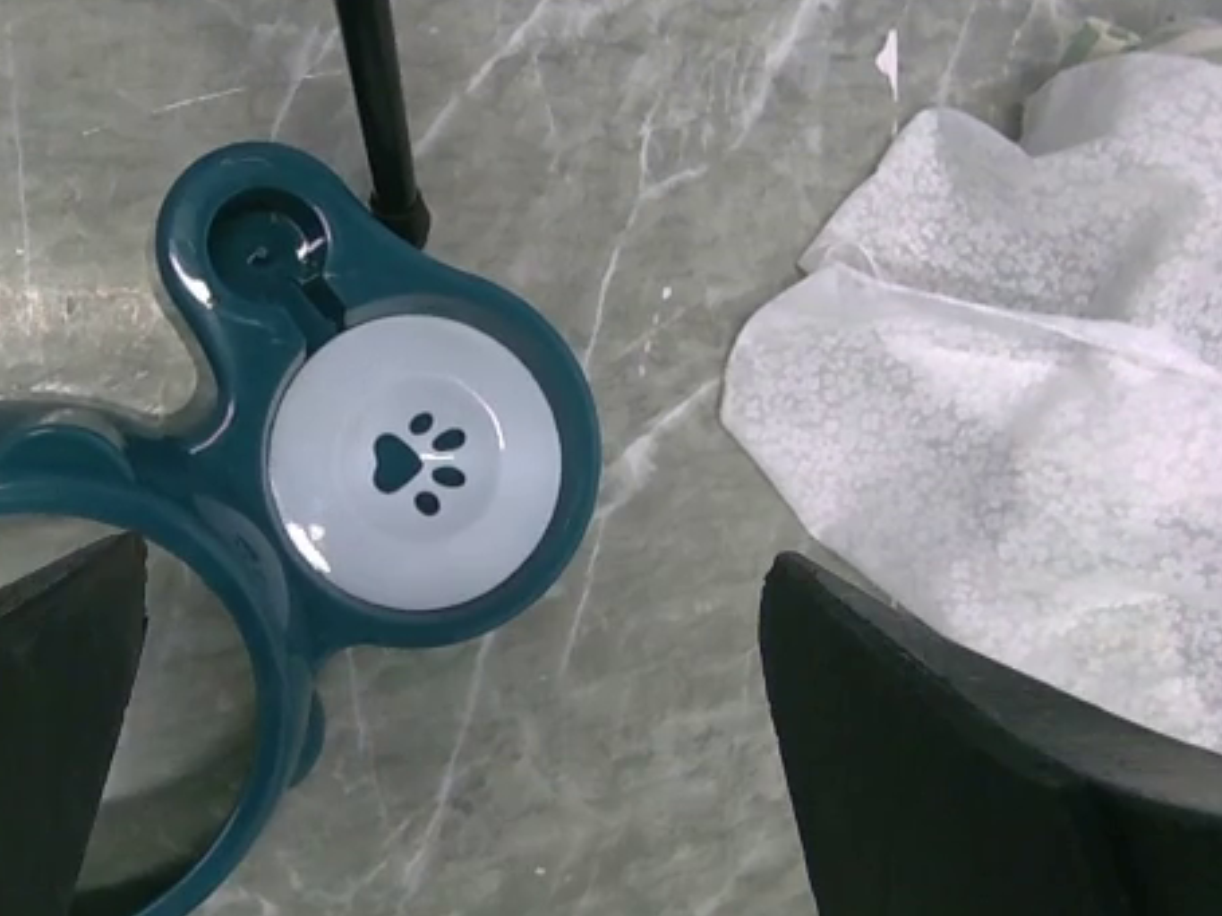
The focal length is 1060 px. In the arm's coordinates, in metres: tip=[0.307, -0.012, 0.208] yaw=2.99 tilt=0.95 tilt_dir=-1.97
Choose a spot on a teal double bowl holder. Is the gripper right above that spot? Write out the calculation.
Teal double bowl holder: pixel (380, 474)
Where the gripper would land: (288, 510)
Error right in the picture ≈ 0.029 m
Error up in the picture ≈ 0.011 m
Picture right, in the arm's axes = (cos(yaw), sin(yaw)) = (cos(2.99), sin(2.99)) = (-0.989, 0.151)
Picture up, in the arm's axes = (-sin(yaw), cos(yaw)) = (-0.151, -0.989)
Move = error right · picture right + error up · picture up = 0.029 · (-0.989, 0.151) + 0.011 · (-0.151, -0.989) = (-0.030, -0.006) m
Target = tip + move = (0.307, -0.012) + (-0.030, -0.006) = (0.277, -0.018) m
Length of the move = √((-0.030)² + (-0.006)²) = 0.031 m
Lined up (within 0.02 m)? 0.031 ≥ 0.02, so no
